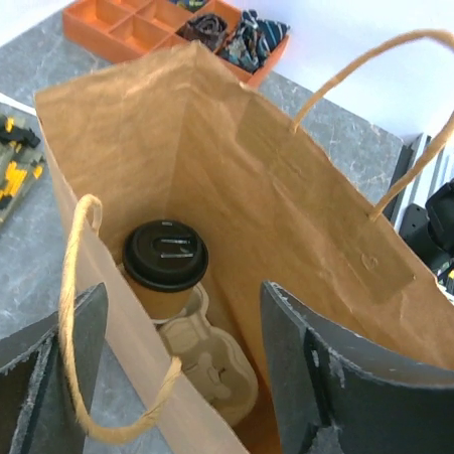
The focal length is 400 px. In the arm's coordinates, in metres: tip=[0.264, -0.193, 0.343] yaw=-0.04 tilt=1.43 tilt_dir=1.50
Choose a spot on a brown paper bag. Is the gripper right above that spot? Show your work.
Brown paper bag: pixel (159, 135)
Going straight down, the gripper lands at: (139, 416)
Offset right in the image ≈ -0.005 m, ignoring height (the point only appears right of the landing spot because of the viewpoint)
Offset up in the image ≈ 0.185 m
Image right, in the arm's axes = (cos(yaw), sin(yaw)) = (cos(-0.04), sin(-0.04)) = (0.999, -0.040)
Image up, in the arm's axes = (-sin(yaw), cos(yaw)) = (0.040, 0.999)
Move = offset right · image right + offset up · image up = -0.005 · (0.999, -0.040) + 0.185 · (0.040, 0.999) = (0.002, 0.185) m
Target = tip + move = (0.264, -0.193) + (0.002, 0.185) = (0.266, -0.008) m
Length of the move = √(0.002² + 0.185²) = 0.185 m
Lined up (within 0.02 m)? 0.185 ≥ 0.02, so no
